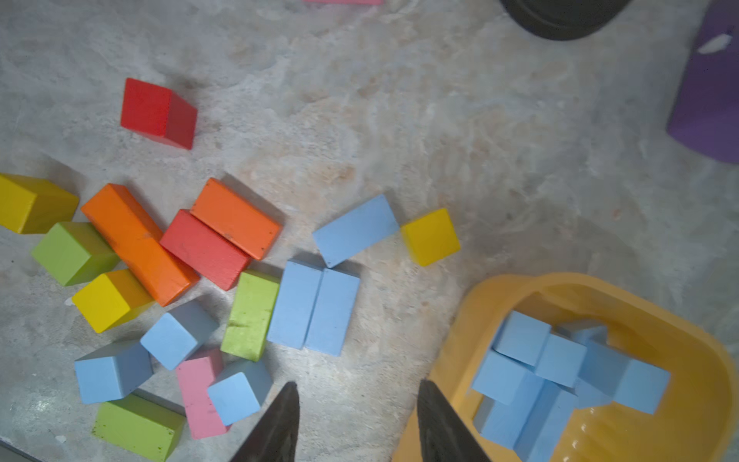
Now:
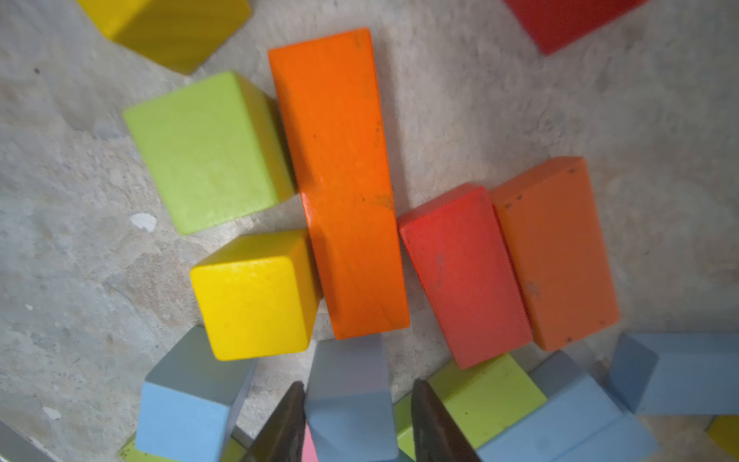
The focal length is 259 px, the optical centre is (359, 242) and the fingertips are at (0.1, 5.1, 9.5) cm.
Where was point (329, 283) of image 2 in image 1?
[146, 284]
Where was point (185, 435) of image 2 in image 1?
[102, 383]
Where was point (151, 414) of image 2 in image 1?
[83, 379]
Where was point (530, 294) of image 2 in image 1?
[229, 238]
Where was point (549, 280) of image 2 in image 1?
[232, 228]
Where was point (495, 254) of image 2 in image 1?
[203, 230]
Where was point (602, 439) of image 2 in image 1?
[324, 290]
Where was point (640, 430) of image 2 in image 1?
[339, 274]
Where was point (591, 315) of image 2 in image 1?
[263, 232]
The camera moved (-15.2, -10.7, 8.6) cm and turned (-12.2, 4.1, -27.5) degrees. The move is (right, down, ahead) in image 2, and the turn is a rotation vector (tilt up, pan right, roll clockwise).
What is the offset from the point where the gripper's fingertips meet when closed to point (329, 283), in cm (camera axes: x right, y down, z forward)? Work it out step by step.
Same point in image 1: (146, 284)
Lens distortion: small
Corrected for the turn = (146, 284) rotated by (12.2, -4.1, 27.5) degrees = (125, 114)
Shift in x = 125 - 329 = -204 px
Pixels from centre = 125 - 359 = -234 px
Depth = (focal length · move right - pixels from centre · move ahead) / shift = (259 · (-15.2) - (-234) · 8.6) / (-204) = (-3936.8 - (-2012.4)) / (-204) = -1924.4 / (-204) = 9.4 cm
Right of the camera = (x - centre x) · depth / focal length = (329 - 359) · 9.4 / 259 = -1.1 cm
Down from the camera = (y - centre y) · depth / focal length = (283 - 242) · 9.4 / 259 = 1.5 cm
From the fingertips = (right, down, depth) - fingertips = (-1.1, 1.5, 9.4) - (0.1, 5.1, 9.5) = (-1.2, -3.6, -0.1) cm
Would closing now pinch that exact spot? no
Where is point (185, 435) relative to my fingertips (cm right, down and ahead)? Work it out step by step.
Same point in image 1: (102, 383)
Lens distortion: small
Corrected for the turn = (102, 383) rotated by (12.2, -4.1, 27.5) degrees = (49, 189)
Shift in y = 189 - 435 = -246 px
Pixels from centre = 189 - 242 = -53 px
Depth = (focal length · move down - pixels from centre · move ahead) / shift = (259 · (-10.7) - (-53) · 8.6) / (-246) = (-2771.3 - (-455.8)) / (-246) = -2315.5 / (-246) = 9.4 cm
Right of the camera ≈ -6.3 cm
Down from the camera ≈ 6.5 cm
From the fingertips = (right, down, depth) - fingertips = (-6.3, 6.5, 9.4) - (0.1, 5.1, 9.5) = (-6.4, 1.4, -0.1) cm
Would closing now pinch that exact spot? no
